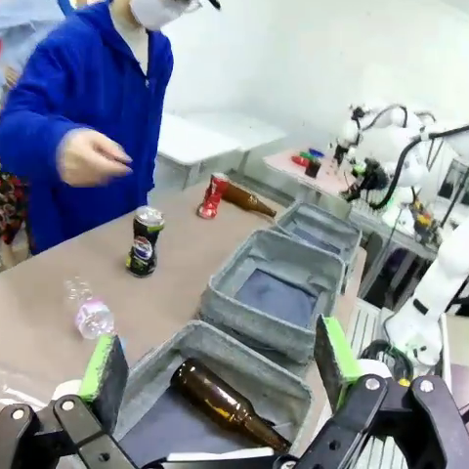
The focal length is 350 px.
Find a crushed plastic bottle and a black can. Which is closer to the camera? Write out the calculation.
Crushed plastic bottle: at (94, 321), depth ≈ 49.4 cm
Black can: at (149, 224), depth ≈ 62.9 cm
Depths: 49.4 < 62.9
Closer: crushed plastic bottle
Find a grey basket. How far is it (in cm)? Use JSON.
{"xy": [289, 278], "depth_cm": 79.2}
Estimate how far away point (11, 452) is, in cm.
7.1
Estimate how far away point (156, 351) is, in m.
0.447
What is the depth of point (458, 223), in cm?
215.3
